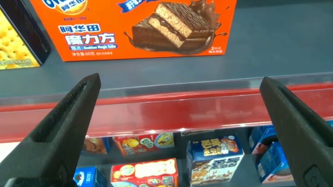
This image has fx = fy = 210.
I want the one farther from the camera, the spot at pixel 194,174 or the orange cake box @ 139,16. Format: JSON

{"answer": "spot at pixel 194,174"}

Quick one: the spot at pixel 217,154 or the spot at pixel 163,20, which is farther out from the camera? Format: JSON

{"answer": "spot at pixel 217,154"}

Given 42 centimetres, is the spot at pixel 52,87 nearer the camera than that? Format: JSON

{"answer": true}

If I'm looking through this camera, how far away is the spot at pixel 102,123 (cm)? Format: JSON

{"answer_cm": 18.6}

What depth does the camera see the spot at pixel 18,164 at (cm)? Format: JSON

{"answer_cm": 6.8}

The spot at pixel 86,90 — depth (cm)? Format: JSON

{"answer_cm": 10.5}

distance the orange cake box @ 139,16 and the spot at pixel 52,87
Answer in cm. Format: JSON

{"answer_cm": 10.4}

